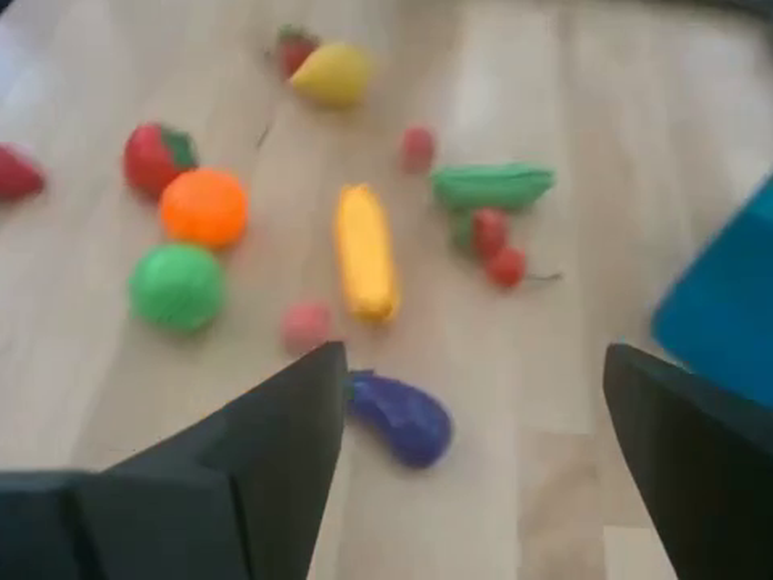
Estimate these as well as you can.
Going straight to the green pea pod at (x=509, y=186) from the purple eggplant, does the wrist move toward the image's left or right side? right
Sweeping your eyes across this photo in one direction, from which side, right or left, should you start so that the green pea pod is seen before the yellow banana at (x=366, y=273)? right
Working up from the photo's lower edge, would the purple eggplant be met later than the green pea pod? no
Gripper's leading side when heading for the yellow banana, camera view: left or right? left
